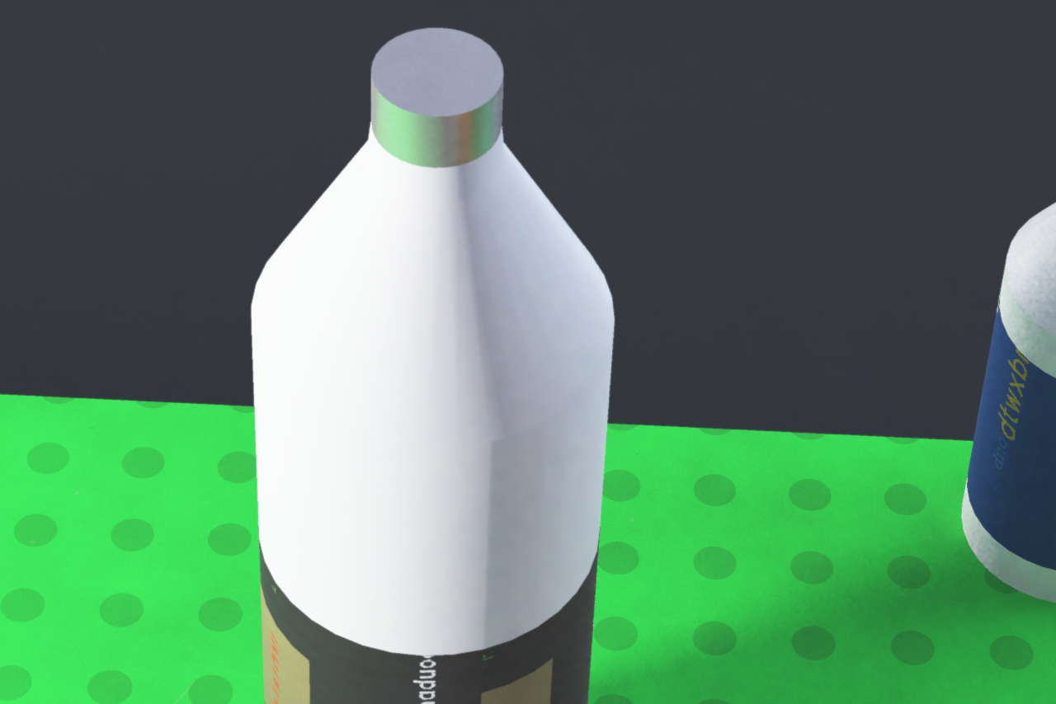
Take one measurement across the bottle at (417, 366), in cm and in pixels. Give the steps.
Real size ≈ 8.6 cm
Edge pixels: (253, 366), (610, 366)
Size in pixels = 610 − 253 = 357 px
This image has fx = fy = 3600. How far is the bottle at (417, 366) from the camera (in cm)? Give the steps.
Depth = focal length × real size ÷ size in pixels = 3600 × 8.6 ÷ 357 = 86.7 cm
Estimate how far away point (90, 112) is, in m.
2.299
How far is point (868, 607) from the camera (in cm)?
111.6
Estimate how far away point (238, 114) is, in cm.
230.2
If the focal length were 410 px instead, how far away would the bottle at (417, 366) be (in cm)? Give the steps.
Depth = focal length × real size ÷ size in pixels = 410 × 8.6 ÷ 357 = 9.9 cm
